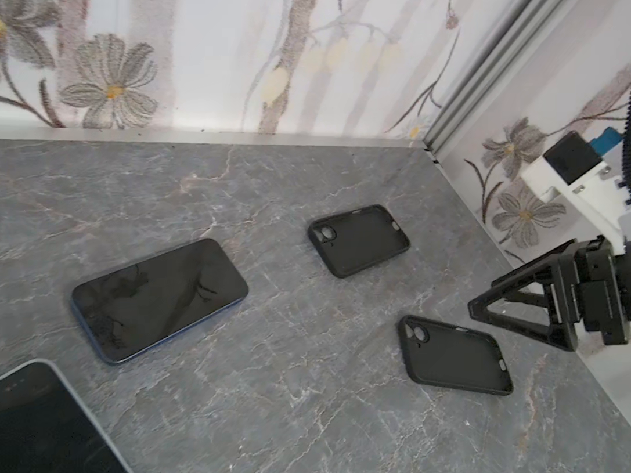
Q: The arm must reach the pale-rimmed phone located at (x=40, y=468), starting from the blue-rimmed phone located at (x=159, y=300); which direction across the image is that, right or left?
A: Left
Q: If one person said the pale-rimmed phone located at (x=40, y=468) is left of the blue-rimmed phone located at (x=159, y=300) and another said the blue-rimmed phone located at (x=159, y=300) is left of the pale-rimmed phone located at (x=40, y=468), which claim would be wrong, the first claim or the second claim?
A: The second claim
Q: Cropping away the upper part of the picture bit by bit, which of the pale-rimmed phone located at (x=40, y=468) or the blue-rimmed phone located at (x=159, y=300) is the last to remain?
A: The pale-rimmed phone
